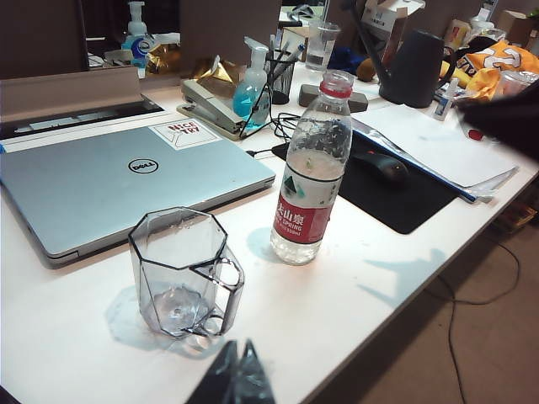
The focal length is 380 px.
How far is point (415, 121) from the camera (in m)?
0.915
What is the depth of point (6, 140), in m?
0.576
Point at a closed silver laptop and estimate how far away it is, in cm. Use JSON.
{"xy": [118, 181], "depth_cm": 50.8}
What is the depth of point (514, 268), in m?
1.833
